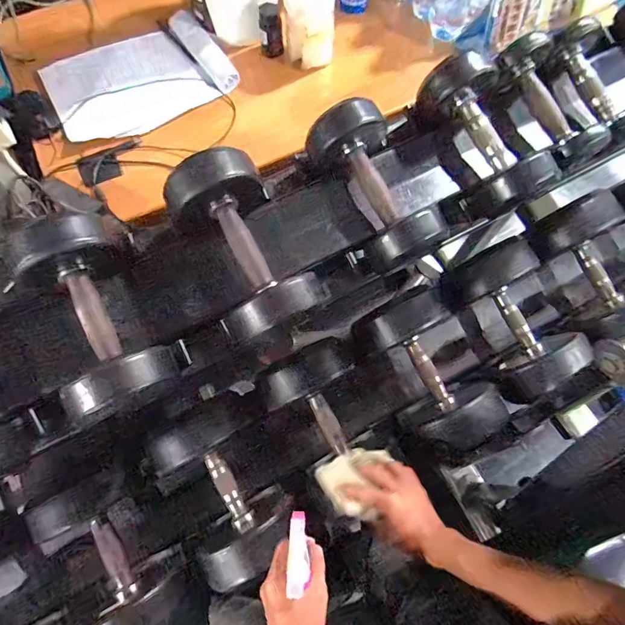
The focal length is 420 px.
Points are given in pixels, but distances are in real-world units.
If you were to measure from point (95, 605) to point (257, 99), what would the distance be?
1.011 meters

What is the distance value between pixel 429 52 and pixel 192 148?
552 millimetres

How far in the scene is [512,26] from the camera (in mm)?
830

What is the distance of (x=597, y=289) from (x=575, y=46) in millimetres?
472

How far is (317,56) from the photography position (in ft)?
2.755

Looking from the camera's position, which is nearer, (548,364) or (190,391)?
(190,391)

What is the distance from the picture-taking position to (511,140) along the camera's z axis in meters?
0.727

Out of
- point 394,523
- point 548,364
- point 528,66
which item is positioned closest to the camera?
point 394,523

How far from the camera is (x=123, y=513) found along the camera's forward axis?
0.786 meters

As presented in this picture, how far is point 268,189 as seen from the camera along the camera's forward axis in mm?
679

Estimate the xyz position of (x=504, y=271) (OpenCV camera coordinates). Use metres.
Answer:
(0.372, -0.080, 0.817)

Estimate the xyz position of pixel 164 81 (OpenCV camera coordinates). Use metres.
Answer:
(-0.294, -0.462, 0.839)

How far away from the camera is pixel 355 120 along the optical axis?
23.78 inches

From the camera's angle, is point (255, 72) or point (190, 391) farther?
point (255, 72)

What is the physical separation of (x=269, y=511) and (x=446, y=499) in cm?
70.7

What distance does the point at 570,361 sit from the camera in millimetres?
791

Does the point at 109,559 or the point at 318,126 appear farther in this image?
the point at 109,559

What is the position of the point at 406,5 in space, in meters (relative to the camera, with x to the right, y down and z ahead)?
(0.210, -0.687, 0.941)

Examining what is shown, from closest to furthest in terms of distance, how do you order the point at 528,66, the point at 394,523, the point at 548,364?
the point at 394,523 → the point at 528,66 → the point at 548,364

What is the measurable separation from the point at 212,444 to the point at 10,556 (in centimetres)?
42.0

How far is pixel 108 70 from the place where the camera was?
2.755ft

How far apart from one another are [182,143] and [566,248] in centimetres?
81.7

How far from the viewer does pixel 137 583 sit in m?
0.707
